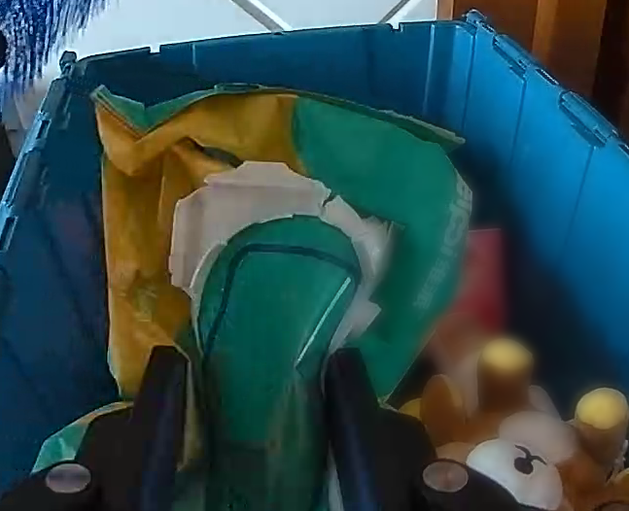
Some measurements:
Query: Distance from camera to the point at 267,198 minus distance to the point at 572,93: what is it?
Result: Approx. -289 millimeters.
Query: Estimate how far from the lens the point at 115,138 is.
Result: Approx. 130 millimeters.
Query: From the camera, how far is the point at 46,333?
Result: Approx. 306 millimeters.
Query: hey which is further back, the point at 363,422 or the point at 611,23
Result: The point at 611,23.
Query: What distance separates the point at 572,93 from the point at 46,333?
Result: Approx. 395 millimeters.
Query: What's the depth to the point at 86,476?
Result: Approx. 76 millimeters.
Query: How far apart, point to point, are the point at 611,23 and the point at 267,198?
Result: Approx. 763 millimeters.
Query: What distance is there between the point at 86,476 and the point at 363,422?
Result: Approx. 44 millimeters.
